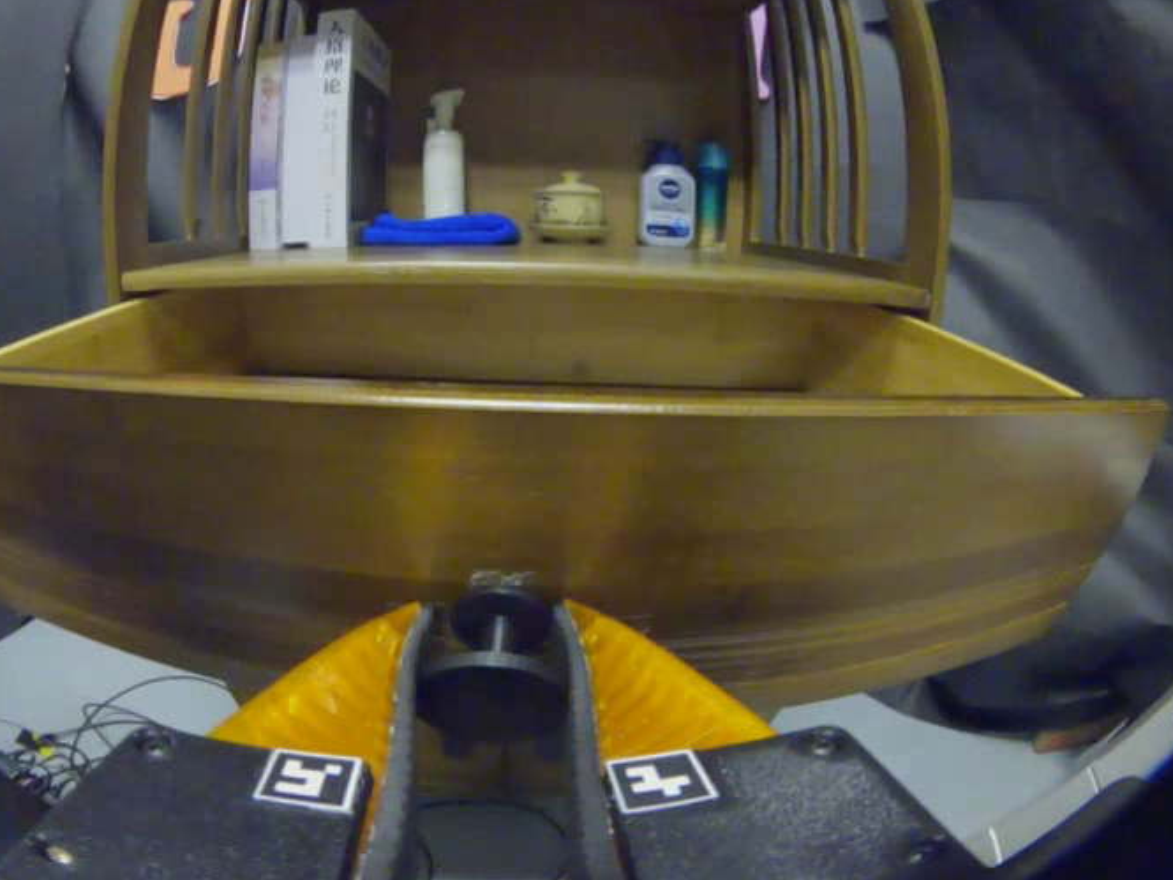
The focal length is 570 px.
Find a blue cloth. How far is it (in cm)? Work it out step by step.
Position in the image: (441, 231)
Endpoints: (362, 229), (519, 229)
Apparent span = 519 - 362 = 157 px
Actual span ~ 13.9 cm
Depth = focal length * actual span / apparent span = 570 * 13.9 / 157 = 50.5 cm
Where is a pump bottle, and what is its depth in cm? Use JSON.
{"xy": [443, 156], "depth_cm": 54.8}
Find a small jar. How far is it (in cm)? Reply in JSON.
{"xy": [568, 205], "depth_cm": 53.4}
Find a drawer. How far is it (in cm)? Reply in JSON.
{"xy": [522, 499], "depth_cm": 13.3}
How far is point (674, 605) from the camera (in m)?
0.143
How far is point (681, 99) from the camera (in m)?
0.552
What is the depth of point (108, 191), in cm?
28.1
